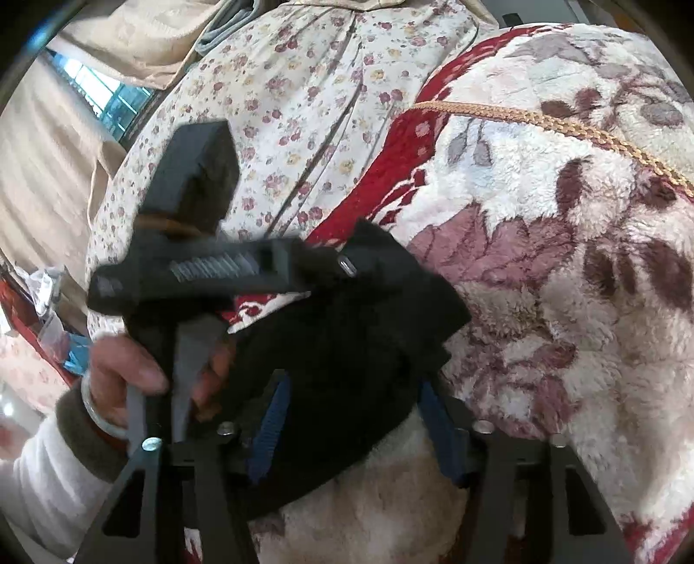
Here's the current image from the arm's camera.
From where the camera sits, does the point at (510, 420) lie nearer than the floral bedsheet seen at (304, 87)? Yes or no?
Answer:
yes
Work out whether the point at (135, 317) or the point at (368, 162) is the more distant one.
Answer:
point at (368, 162)
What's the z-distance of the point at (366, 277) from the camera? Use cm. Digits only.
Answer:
12.7
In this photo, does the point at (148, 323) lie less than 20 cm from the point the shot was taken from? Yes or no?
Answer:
yes
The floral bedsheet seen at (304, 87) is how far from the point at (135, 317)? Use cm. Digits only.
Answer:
55.5
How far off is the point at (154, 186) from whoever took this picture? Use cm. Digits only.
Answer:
9.8
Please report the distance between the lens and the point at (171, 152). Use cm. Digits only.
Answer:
9.9
